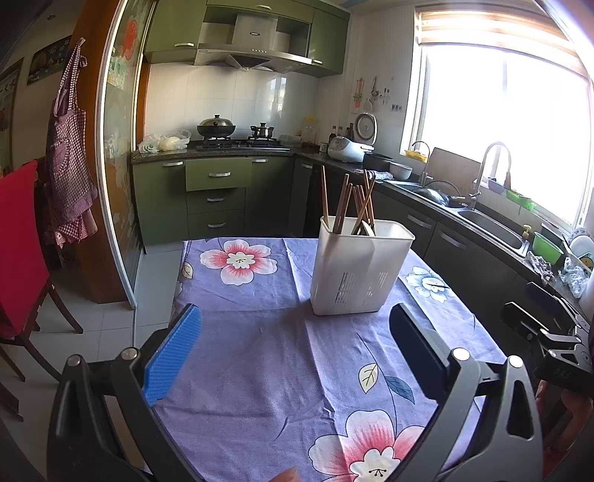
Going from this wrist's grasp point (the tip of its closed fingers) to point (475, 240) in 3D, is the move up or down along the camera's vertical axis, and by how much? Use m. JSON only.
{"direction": "up", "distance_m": 0.044}

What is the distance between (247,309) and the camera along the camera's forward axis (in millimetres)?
366

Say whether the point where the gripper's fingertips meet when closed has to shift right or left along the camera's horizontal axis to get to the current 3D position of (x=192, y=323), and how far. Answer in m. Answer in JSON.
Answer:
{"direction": "left", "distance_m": 0.046}

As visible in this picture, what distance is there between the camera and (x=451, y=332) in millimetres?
345

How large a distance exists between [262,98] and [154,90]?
105.2 cm

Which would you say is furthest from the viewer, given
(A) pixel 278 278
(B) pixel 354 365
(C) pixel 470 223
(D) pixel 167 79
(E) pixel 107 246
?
(D) pixel 167 79

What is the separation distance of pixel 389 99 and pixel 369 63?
1.493ft

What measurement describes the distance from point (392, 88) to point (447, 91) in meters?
0.454

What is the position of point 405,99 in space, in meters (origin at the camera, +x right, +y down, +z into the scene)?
(0.827, -1.073, 1.313)

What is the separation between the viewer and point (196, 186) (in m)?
1.429

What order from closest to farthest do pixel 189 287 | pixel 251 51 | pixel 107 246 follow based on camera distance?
pixel 189 287, pixel 107 246, pixel 251 51

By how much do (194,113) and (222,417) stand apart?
218.4cm

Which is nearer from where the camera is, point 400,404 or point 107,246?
point 400,404

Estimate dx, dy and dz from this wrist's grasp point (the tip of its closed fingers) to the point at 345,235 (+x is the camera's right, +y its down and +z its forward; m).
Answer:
(0.066, -0.044, 0.163)

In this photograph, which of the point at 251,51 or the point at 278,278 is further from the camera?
the point at 251,51

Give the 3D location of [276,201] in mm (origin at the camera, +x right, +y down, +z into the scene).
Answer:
(-155, -353, 1890)

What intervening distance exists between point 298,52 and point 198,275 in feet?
7.100

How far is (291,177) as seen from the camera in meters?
1.836

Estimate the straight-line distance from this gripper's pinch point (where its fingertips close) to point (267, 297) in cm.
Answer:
27.9

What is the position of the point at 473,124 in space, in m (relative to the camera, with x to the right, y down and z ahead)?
(1.174, -0.779, 0.996)

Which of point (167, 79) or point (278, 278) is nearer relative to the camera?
point (278, 278)

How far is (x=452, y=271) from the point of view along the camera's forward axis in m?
0.747

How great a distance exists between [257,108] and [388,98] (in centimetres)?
121.9

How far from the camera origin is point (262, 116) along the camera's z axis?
199.7 cm

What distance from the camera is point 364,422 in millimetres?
208

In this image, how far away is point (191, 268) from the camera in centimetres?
43.7

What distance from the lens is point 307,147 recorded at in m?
2.203
